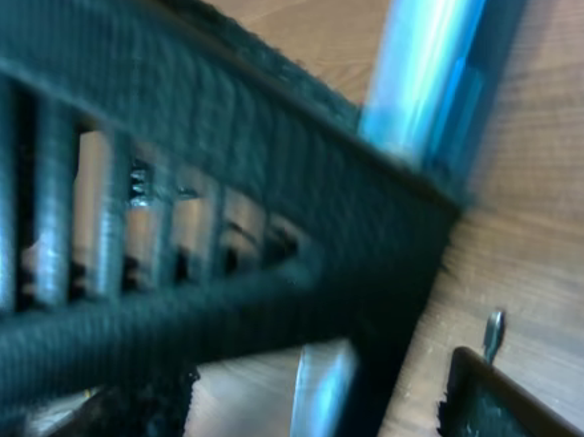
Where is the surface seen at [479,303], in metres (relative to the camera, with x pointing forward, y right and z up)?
(0.311, 0.139, -0.063)

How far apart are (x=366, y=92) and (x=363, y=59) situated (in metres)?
0.038

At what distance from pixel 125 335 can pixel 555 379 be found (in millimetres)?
307

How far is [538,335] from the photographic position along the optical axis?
0.278 meters

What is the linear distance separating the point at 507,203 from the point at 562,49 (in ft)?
0.385

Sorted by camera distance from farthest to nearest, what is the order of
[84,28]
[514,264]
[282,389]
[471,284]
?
[282,389] → [471,284] → [514,264] → [84,28]

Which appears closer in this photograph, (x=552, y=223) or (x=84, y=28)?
(x=84, y=28)

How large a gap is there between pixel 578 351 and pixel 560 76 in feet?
0.619

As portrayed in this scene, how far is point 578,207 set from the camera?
271 mm

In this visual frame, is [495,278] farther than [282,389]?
No

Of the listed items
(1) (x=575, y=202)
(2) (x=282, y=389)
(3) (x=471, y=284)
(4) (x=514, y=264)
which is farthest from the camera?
(2) (x=282, y=389)

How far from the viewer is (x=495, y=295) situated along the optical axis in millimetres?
303

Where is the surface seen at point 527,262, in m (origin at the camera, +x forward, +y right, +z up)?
(0.290, 0.165, -0.031)

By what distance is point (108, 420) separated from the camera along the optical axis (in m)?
0.064

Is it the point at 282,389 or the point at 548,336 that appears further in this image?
the point at 282,389

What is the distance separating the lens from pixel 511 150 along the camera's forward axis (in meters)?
0.309

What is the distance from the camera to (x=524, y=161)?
30.0cm

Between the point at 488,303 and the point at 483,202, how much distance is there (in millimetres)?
76

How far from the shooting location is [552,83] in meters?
0.294

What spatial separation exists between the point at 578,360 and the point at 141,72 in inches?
12.27

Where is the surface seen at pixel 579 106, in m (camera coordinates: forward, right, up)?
(0.278, 0.197, 0.077)

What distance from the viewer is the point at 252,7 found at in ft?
1.989

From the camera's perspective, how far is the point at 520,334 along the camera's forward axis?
28.7cm
